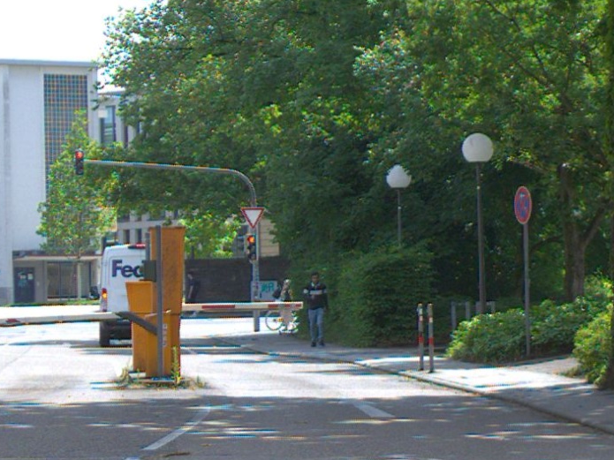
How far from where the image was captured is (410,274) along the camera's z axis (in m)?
65.4

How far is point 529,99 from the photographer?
55636 mm

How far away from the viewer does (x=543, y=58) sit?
168 ft

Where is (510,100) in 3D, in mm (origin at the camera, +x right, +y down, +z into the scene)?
(3746, -2389, 56176)

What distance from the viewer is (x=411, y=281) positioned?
6552cm

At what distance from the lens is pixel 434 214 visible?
7141cm

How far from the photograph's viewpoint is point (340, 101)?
7662 cm

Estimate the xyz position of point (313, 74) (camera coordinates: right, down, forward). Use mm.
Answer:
(143, -3757, 74007)

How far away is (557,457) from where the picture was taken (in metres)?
24.7

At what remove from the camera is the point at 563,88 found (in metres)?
56.8

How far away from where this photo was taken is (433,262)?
65580 mm
